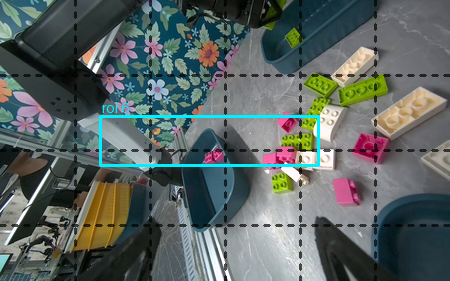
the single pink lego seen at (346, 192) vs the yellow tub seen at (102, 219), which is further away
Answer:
Farther: the yellow tub
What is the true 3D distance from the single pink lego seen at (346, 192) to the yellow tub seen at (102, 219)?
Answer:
About 0.826 m, straight-line.
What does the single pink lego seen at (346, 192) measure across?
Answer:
Best guess: 0.031 m.
